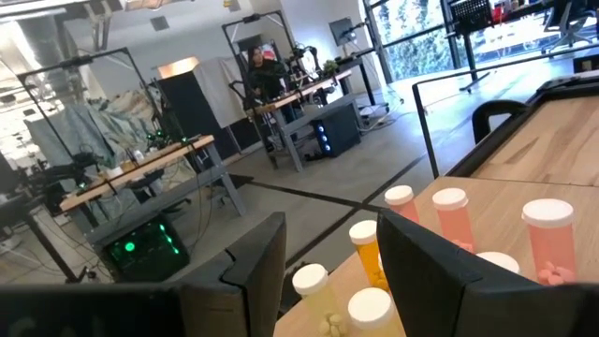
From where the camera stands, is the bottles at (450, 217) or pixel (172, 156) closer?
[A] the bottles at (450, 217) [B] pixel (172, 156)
A
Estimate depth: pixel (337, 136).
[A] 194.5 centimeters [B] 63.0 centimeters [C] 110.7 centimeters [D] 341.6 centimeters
D
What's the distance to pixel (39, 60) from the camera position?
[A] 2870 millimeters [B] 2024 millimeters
A
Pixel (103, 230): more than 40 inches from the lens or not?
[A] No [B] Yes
B
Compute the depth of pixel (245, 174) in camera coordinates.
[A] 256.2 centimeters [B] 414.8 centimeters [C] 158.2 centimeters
B
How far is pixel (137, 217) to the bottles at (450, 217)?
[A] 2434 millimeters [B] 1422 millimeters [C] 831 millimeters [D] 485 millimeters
A
